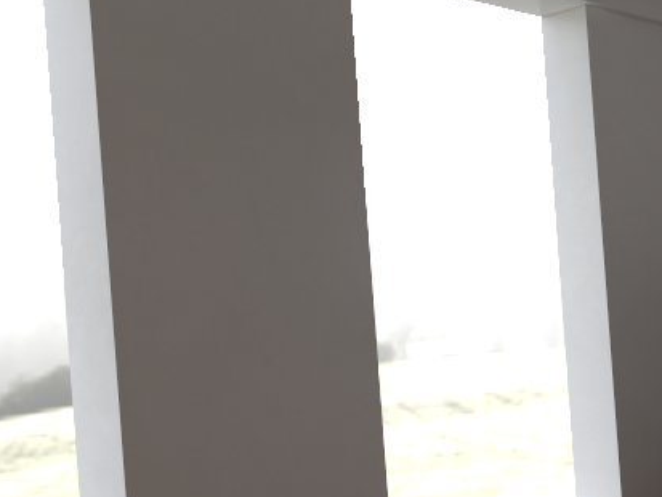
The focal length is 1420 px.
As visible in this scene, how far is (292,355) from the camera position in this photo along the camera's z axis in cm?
572

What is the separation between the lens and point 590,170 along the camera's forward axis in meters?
7.26

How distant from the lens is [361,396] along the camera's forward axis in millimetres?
5940

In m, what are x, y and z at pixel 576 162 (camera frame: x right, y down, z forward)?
(1.26, -0.45, 7.33)

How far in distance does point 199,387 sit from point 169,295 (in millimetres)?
358

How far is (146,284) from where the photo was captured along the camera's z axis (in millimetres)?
5316

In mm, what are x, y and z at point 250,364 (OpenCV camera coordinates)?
(-308, 452, 5582)

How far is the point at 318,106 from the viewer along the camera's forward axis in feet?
19.7

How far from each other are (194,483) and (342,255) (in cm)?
120

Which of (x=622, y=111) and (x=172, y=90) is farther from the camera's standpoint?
(x=622, y=111)

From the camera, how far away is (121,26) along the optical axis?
5.40m

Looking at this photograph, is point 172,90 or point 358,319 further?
point 358,319

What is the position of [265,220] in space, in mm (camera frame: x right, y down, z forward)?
(-253, -106, 5727)

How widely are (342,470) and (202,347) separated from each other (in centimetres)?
83

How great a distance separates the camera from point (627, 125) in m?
7.44

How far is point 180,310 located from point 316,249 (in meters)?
0.73

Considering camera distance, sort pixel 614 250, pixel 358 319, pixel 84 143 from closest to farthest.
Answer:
1. pixel 84 143
2. pixel 358 319
3. pixel 614 250

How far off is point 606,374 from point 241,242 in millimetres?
2388

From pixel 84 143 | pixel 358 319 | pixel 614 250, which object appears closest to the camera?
pixel 84 143

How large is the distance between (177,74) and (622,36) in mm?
2918

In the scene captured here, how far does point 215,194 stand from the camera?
18.3 ft

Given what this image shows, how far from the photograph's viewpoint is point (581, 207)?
23.9 feet
